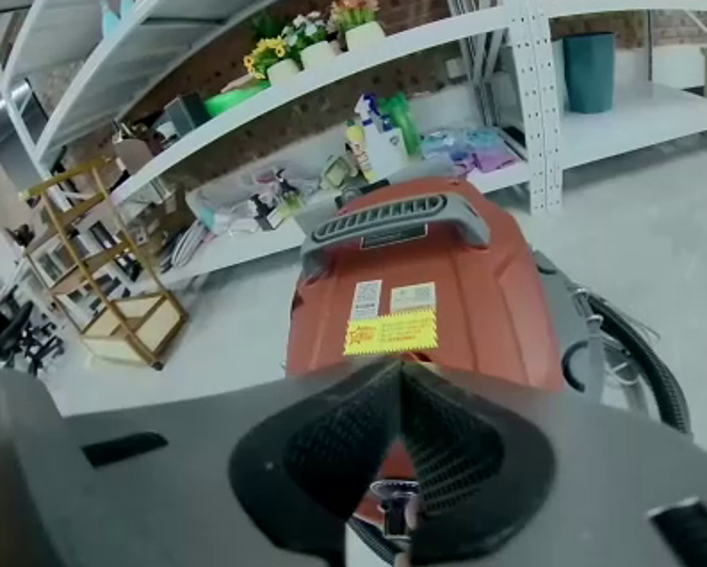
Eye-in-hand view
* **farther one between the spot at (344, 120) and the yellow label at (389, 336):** The spot at (344, 120)
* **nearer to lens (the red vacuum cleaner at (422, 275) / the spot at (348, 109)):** The red vacuum cleaner at (422, 275)
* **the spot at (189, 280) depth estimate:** 1495 millimetres
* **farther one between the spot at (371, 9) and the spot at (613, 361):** The spot at (371, 9)
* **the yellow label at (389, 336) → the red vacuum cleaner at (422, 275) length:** 49 millimetres
